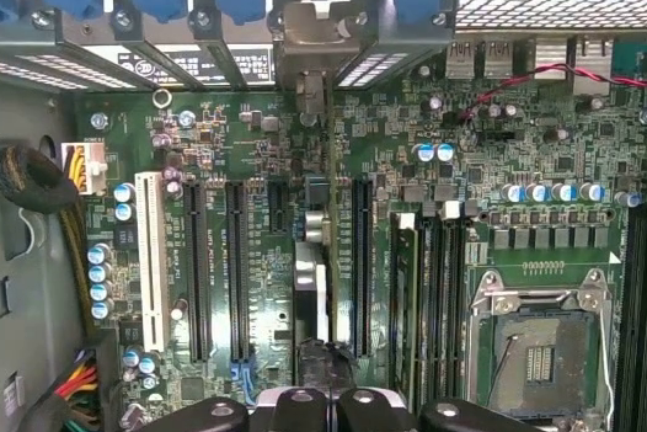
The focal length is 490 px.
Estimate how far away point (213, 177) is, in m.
0.24
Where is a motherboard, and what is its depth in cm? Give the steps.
Location: (427, 227)
Edges: (87, 232), (635, 259)
Size in the image = √((635 - 87)² + (259 - 232)²) = 549 px
True size ≈ 27.9 cm
Depth = focal length × true size / size in the image = 490 × 27.9 / 549 = 24.9 cm
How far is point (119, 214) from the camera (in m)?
0.23
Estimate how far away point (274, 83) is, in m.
0.21
